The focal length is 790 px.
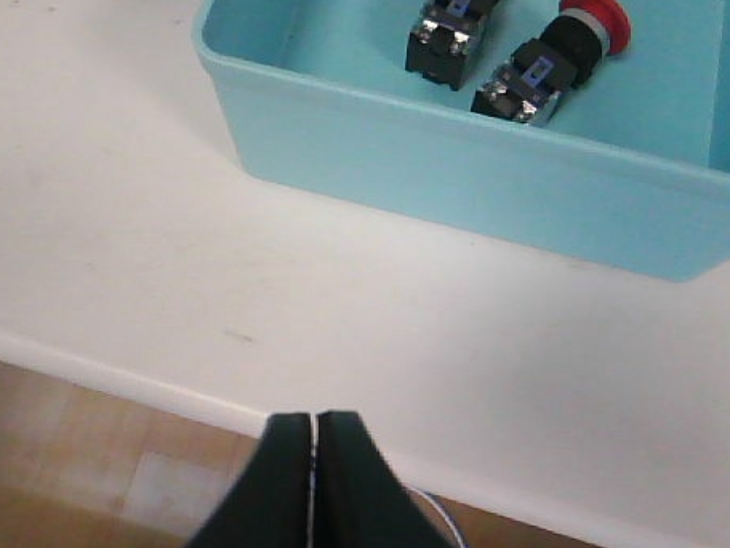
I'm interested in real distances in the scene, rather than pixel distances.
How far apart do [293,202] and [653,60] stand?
0.652 ft

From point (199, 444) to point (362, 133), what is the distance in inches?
30.46

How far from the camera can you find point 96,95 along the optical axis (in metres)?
0.39

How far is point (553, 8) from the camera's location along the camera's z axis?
16.72 inches

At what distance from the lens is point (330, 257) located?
14.54 inches

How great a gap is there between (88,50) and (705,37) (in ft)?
1.04

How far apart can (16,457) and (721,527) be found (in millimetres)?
877

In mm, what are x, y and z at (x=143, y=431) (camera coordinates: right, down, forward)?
(-286, 203, 999)

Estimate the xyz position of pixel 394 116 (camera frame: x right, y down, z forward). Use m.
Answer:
(0.011, -0.058, 0.290)

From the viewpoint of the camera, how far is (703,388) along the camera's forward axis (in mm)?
361

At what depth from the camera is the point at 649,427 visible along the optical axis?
0.35m

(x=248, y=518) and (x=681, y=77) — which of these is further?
(x=681, y=77)

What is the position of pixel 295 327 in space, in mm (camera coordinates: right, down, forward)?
(-32, 24, 355)

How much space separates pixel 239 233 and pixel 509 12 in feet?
0.61

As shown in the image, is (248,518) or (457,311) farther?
(457,311)

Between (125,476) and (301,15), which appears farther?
(125,476)

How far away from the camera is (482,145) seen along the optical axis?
0.29 m

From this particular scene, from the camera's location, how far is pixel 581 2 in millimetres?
378

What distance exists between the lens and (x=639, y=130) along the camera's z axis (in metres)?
0.40

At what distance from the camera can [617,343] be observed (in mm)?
365

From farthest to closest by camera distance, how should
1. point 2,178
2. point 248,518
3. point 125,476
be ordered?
point 125,476 → point 2,178 → point 248,518

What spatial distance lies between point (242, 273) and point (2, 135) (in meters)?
0.14

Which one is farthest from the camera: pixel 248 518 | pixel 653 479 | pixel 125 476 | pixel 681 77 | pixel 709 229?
pixel 125 476
